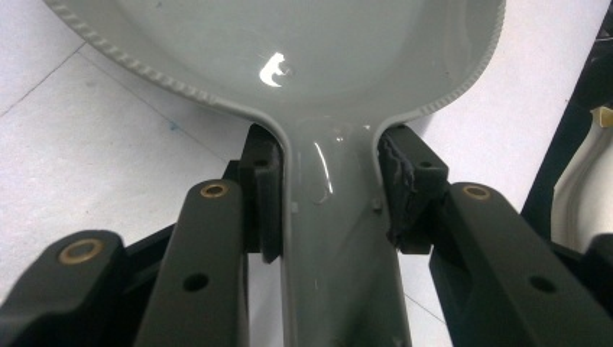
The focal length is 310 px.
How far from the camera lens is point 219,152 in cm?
12.2

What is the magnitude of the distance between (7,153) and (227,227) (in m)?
0.09

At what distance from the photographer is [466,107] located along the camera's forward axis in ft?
0.53

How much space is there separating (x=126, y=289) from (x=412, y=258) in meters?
0.12

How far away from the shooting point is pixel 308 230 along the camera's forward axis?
84 mm

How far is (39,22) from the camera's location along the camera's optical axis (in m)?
0.11

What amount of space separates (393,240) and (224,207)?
0.04 meters

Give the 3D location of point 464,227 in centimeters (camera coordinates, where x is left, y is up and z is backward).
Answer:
(-3.3, -1.1, -6.6)

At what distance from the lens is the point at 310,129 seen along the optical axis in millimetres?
96

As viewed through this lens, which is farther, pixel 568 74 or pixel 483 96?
pixel 568 74

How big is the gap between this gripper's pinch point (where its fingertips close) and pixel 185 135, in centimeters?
5.3

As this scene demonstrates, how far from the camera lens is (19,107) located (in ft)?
0.34

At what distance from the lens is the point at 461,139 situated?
15.8cm

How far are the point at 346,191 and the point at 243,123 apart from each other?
58 mm

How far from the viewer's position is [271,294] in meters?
0.12

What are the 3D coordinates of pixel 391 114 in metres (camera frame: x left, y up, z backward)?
(-0.027, 0.019, -0.101)

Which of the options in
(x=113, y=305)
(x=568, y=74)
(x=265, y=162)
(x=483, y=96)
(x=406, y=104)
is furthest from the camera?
(x=568, y=74)

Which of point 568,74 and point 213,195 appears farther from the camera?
point 568,74

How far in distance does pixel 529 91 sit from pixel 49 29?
228 mm

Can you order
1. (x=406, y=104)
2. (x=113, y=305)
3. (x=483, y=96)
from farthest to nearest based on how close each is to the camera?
(x=483, y=96) → (x=406, y=104) → (x=113, y=305)

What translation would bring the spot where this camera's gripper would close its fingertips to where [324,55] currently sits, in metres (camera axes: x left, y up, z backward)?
(-0.002, 0.040, -0.012)

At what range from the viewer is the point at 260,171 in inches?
3.01

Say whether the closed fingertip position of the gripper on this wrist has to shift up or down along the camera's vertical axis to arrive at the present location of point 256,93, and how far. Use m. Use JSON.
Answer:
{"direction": "up", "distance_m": 0.023}

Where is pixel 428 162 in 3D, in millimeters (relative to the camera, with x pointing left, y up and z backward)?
(-30, 3, -78)

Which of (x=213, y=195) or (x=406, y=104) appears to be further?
(x=406, y=104)

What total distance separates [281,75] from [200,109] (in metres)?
0.04

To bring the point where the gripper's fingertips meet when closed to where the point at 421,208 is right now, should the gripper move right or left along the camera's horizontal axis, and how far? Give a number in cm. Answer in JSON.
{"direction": "right", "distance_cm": 2.4}
